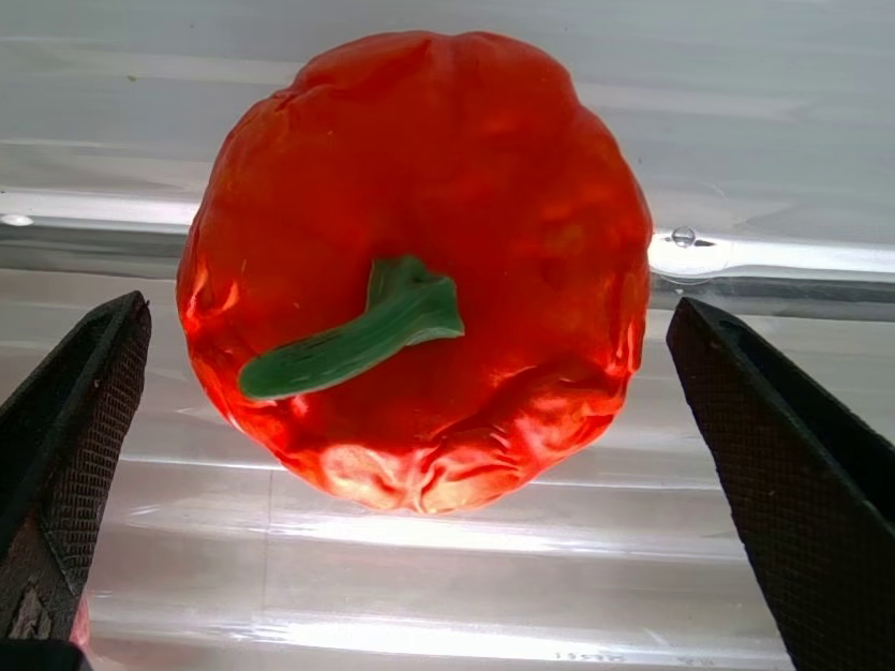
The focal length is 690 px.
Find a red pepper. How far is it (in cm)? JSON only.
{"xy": [412, 279], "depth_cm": 9.3}
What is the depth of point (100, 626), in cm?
17.8
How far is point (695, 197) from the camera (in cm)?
16.4
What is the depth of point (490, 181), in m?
0.10
